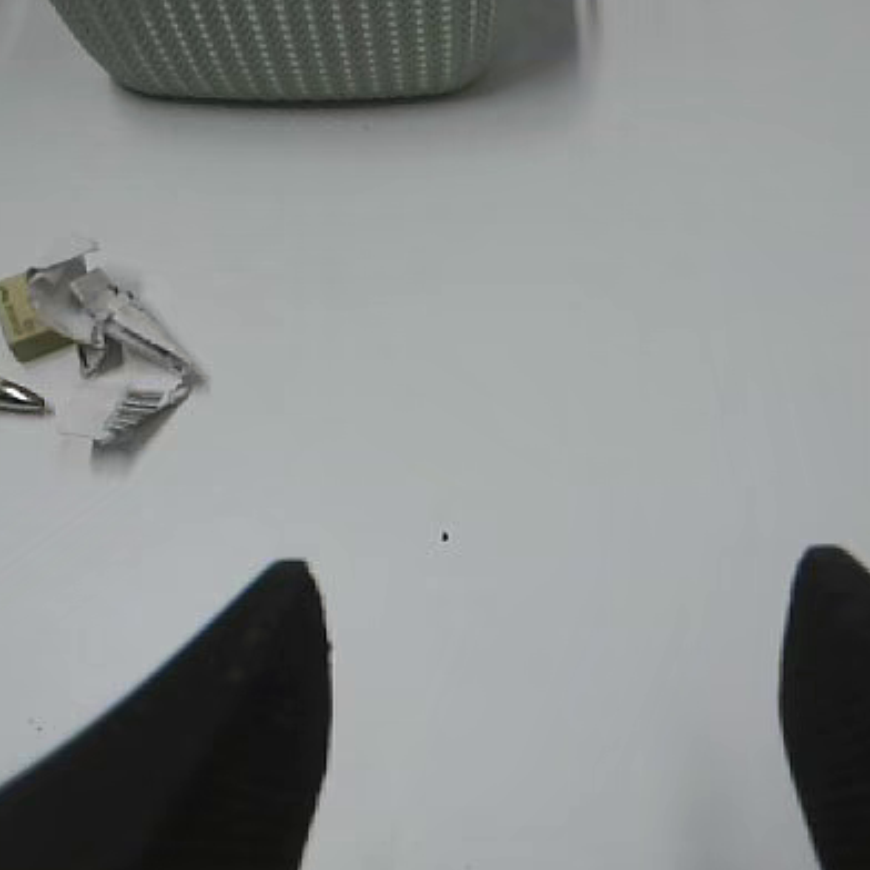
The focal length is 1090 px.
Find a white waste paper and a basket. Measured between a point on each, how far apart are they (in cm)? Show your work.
White waste paper: pixel (76, 300), depth ≈ 39.2 cm
Basket: pixel (196, 7), depth ≈ 42.8 cm
Gap across the image ≈ 12.2 cm
Depth gap = 42.8 - 39.2 = 3.6 cm
Total distance = √(gap across the image² + depth gap²) = √(12.2² + 3.6²) = 12.7 cm
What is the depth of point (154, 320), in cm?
40.1
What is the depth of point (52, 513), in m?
0.370
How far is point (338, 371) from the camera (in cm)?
40.3
